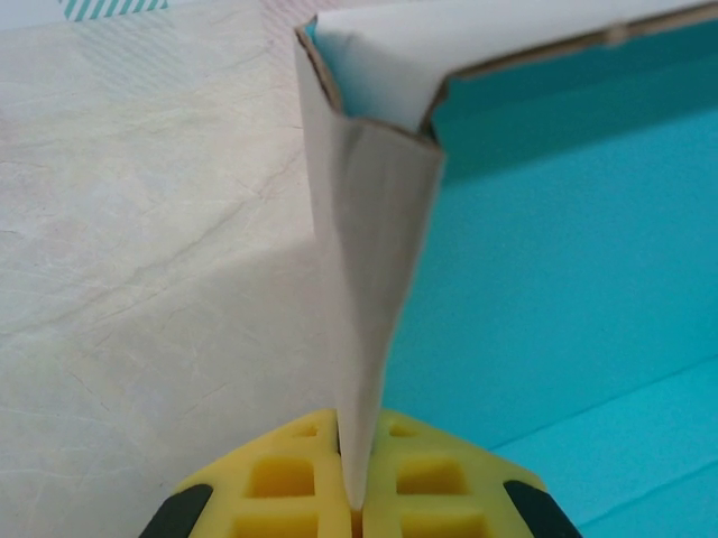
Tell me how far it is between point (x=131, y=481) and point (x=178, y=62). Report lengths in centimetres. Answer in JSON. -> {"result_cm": 30.8}
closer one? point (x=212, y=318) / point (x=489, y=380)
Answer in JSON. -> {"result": "point (x=489, y=380)"}
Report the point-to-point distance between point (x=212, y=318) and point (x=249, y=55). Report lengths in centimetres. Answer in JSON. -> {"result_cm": 25.1}
